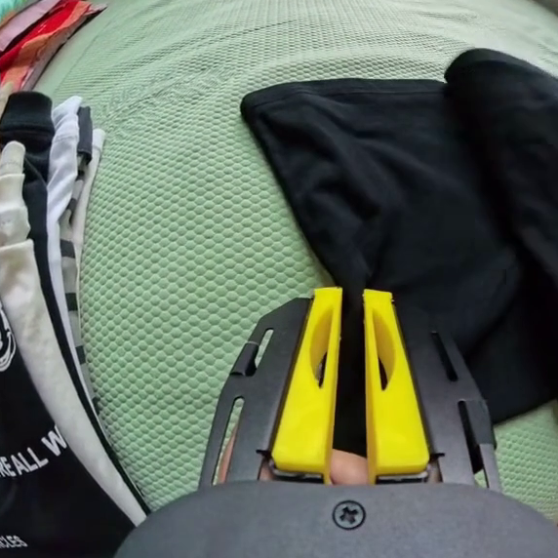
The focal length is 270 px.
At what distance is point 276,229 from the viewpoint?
20.5 cm

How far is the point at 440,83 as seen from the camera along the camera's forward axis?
0.23 metres

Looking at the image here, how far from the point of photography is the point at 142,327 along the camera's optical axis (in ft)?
0.64

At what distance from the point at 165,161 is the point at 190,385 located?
0.18 m

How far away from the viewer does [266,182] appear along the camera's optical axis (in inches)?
8.48

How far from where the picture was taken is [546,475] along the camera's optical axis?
0.13 m

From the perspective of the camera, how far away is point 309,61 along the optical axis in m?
0.25

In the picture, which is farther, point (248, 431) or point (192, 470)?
point (192, 470)

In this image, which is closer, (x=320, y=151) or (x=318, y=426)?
(x=318, y=426)

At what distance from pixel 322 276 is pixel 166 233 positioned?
4.89 inches

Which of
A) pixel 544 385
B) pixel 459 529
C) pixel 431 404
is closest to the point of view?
pixel 459 529

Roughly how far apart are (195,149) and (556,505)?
0.50 meters

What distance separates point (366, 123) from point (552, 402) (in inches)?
12.45

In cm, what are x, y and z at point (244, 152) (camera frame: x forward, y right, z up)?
(22.4, -3.3, 10.5)

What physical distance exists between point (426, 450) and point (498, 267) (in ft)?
0.65

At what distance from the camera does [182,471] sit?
0.584 feet

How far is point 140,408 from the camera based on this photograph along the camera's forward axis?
0.19 metres

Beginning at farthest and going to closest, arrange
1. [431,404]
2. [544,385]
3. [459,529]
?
[544,385] → [431,404] → [459,529]

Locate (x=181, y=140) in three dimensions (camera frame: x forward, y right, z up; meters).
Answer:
(0.233, -0.092, 0.123)

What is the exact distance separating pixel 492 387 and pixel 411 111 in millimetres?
273

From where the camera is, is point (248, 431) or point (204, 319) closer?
point (248, 431)

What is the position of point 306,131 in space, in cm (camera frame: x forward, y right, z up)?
(20.6, 1.6, 11.8)

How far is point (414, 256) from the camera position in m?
0.19
